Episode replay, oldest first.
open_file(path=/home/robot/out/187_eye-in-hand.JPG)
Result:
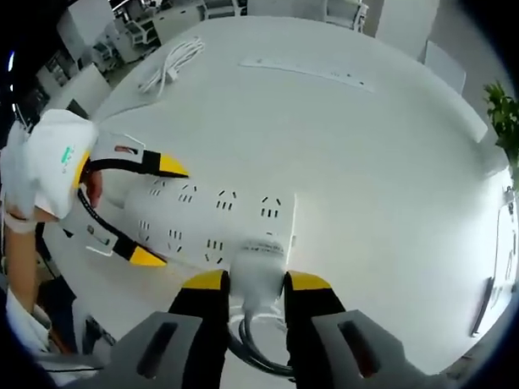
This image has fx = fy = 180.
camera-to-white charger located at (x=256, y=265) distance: 0.11 m
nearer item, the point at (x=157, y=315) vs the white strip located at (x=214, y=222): the point at (x=157, y=315)
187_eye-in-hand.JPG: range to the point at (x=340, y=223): 0.19 m
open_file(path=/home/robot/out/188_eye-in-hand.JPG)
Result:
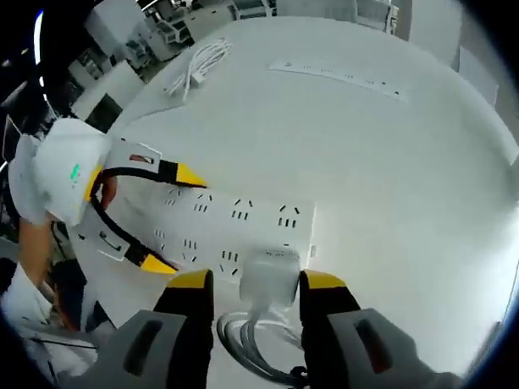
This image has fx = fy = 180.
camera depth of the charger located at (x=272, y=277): 0.11 m
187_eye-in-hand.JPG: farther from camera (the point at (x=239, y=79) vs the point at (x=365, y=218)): the point at (x=239, y=79)
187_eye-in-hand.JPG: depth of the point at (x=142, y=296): 0.17 m
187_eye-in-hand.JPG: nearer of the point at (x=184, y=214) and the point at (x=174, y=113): the point at (x=184, y=214)
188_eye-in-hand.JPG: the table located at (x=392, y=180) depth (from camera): 0.18 m
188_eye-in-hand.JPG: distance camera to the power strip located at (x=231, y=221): 0.17 m
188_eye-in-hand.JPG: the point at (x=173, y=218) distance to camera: 0.18 m
